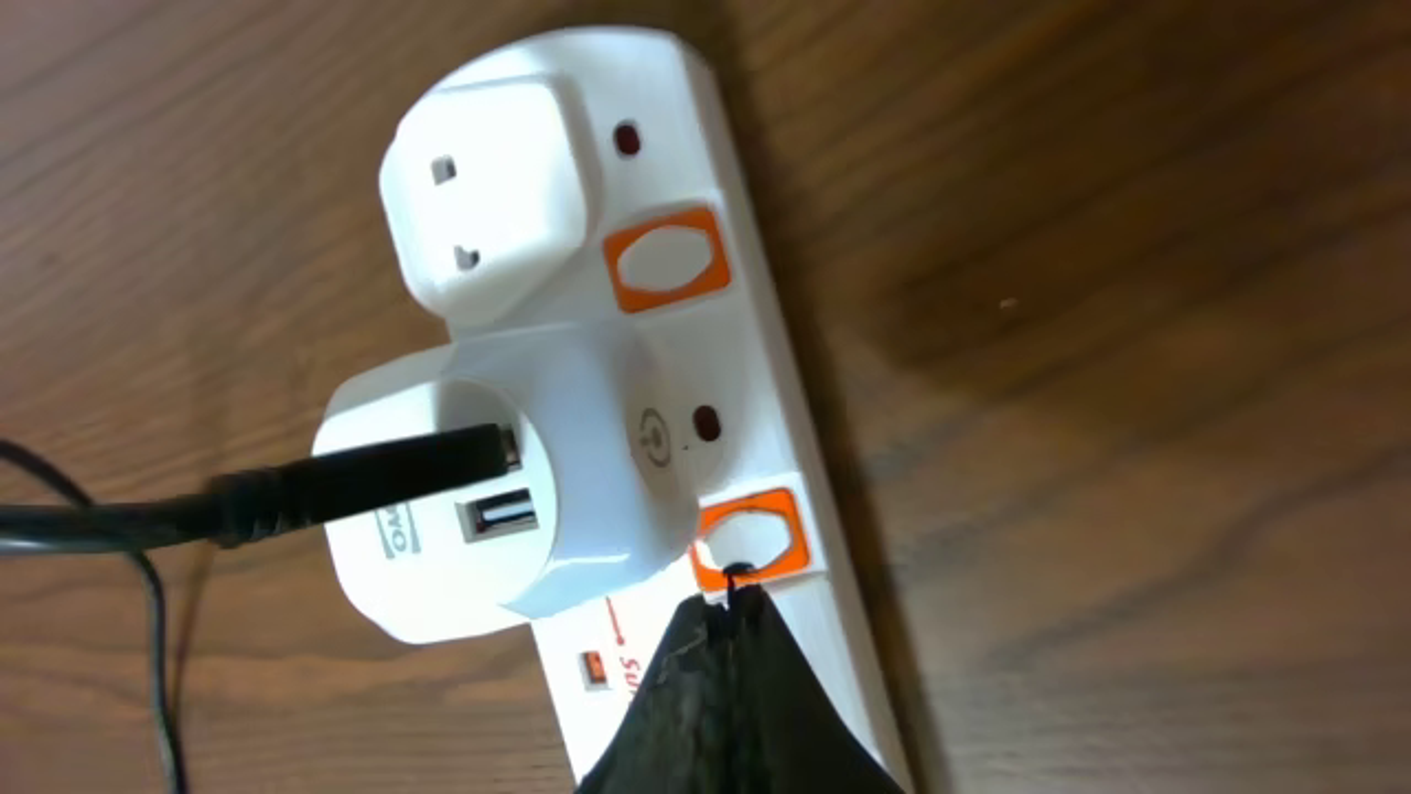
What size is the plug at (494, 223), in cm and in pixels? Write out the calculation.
Real size: about 4.4 cm
Opposite edges: (467, 87), (511, 308)
Apparent size = sqrt((511 - 467)^2 + (308 - 87)^2) = 225 px
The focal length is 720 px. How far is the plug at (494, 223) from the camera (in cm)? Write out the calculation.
Depth = focal length * real size / apparent size = 720 * 4.4 / 225 = 14.1 cm
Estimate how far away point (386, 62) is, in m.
0.183
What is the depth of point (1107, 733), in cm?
13.3
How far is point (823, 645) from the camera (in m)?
0.133
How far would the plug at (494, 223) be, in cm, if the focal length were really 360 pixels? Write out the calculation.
Depth = focal length * real size / apparent size = 360 * 4.4 / 225 = 7.0 cm
